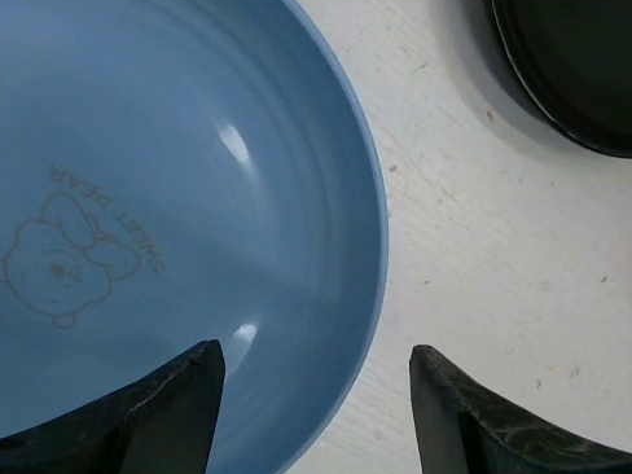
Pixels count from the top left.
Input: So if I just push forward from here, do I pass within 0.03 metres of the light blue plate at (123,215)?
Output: No
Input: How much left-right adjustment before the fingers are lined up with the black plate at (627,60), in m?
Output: Right: 0.116 metres
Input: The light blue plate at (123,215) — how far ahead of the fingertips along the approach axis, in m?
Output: 0.041 metres
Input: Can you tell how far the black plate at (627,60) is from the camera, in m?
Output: 0.190 metres
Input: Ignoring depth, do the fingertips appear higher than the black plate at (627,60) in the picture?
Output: No
